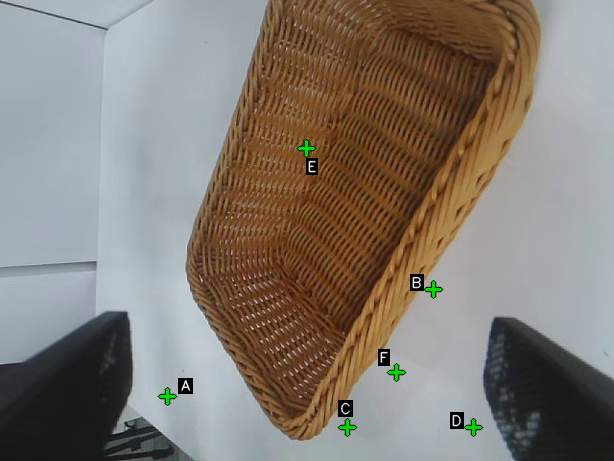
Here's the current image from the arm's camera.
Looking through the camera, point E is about 39 cm away.
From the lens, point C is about 38 cm away.
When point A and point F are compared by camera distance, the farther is point A.
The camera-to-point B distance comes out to 33 cm.
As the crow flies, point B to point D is 9 cm.
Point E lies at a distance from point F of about 18 cm.
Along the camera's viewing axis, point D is 31 cm out.
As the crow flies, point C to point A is 30 cm.
